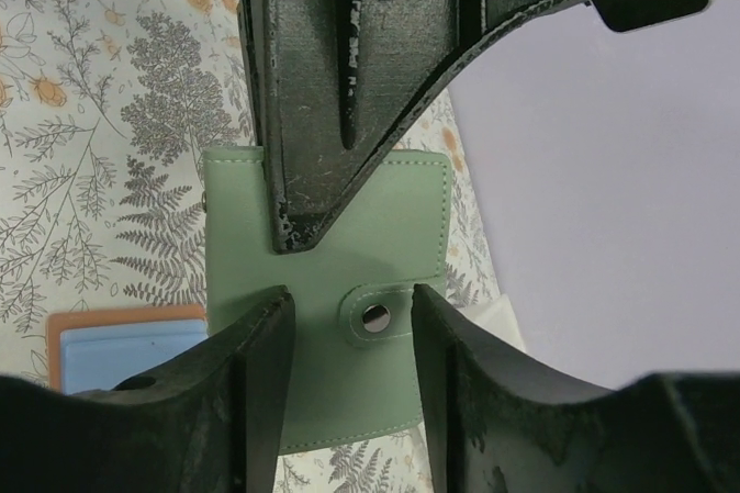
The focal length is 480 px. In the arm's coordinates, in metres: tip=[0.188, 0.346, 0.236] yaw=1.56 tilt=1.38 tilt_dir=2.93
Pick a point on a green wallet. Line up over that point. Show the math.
Green wallet: pixel (348, 279)
Spot straight below the gripper: (347, 294)
Gap right in the picture ≈ -0.001 m
Gap up in the picture ≈ 0.004 m
Picture right, in the arm's axes = (cos(yaw), sin(yaw)) = (cos(1.56), sin(1.56)) = (0.011, 1.000)
Picture up, in the arm's axes = (-sin(yaw), cos(yaw)) = (-1.000, 0.011)
Move = gap right · picture right + gap up · picture up = -0.001 · (0.011, 1.000) + 0.004 · (-1.000, 0.011) = (-0.004, -0.001) m
Target = tip + move = (0.188, 0.346) + (-0.004, -0.001) = (0.184, 0.345) m
Length of the move = √((-0.004)² + (-0.001)²) = 0.004 m
Lined up before the move (within 0.02 m)? 0.004 < 0.02, so yes
